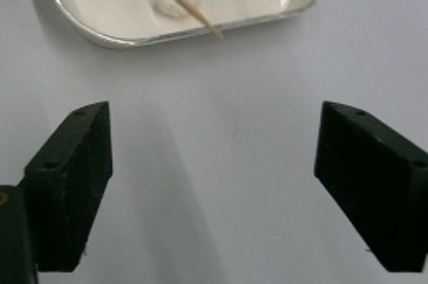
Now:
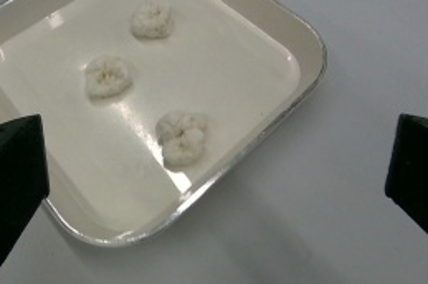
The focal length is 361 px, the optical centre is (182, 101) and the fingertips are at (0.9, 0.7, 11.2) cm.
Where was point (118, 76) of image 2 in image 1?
out of view
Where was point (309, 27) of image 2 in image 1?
out of view
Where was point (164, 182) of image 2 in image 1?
[147, 19]
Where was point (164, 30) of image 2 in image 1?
out of view
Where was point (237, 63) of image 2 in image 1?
out of view
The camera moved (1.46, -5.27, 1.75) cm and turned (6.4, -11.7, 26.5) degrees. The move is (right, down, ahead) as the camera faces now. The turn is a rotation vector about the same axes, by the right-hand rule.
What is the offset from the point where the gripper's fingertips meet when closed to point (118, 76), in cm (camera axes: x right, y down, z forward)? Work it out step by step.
Match in image 1: out of view, so can't triangulate
Depth ≈ 18.0 cm
Right of the camera = (x - centre x) · depth / focal length = (118 - 182) · 18.0 / 361 = -3.2 cm
Down from the camera = (y - centre y) · depth / focal length = (76 - 101) · 18.0 / 361 = -1.2 cm
Offset = (right, down, depth) - fingertips = (-3.2, -1.2, 18.0) - (0.9, 0.7, 11.2) = (-4.1, -1.9, 6.8) cm
Would the fingertips close on that exact spot? no
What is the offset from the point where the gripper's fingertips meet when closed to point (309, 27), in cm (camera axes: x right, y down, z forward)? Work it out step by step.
Match in image 1: out of view, so can't triangulate
Depth ≈ 18.3 cm
Right of the camera = (x - centre x) · depth / focal length = (309 - 182) · 18.3 / 361 = 6.4 cm
Down from the camera = (y - centre y) · depth / focal length = (27 - 101) · 18.3 / 361 = -3.8 cm
Offset = (right, down, depth) - fingertips = (6.4, -3.8, 18.3) - (0.9, 0.7, 11.2) = (5.5, -4.5, 7.1) cm
Would the fingertips close on that exact spot? no
